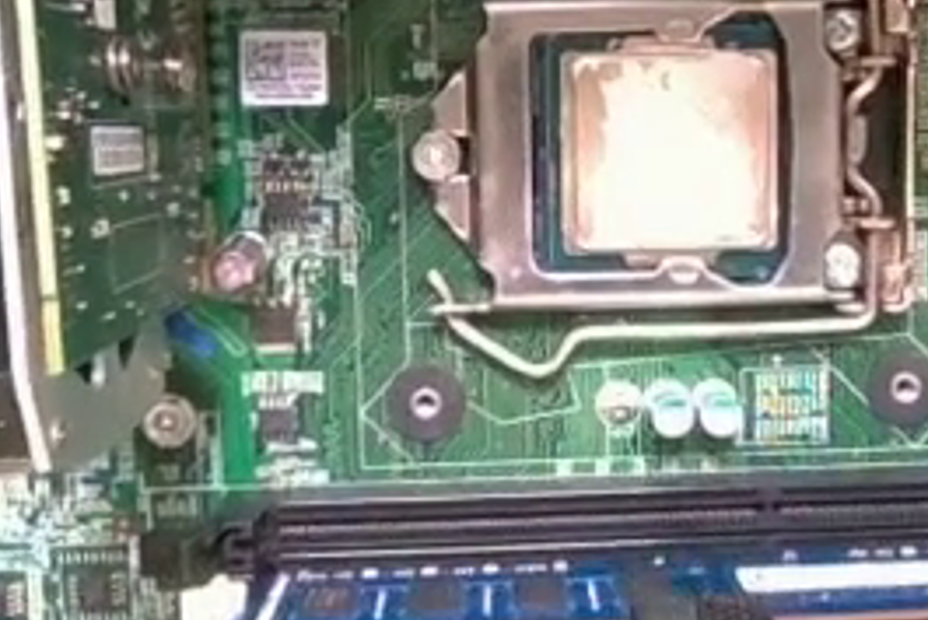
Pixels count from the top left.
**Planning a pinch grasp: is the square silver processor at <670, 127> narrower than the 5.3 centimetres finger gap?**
yes

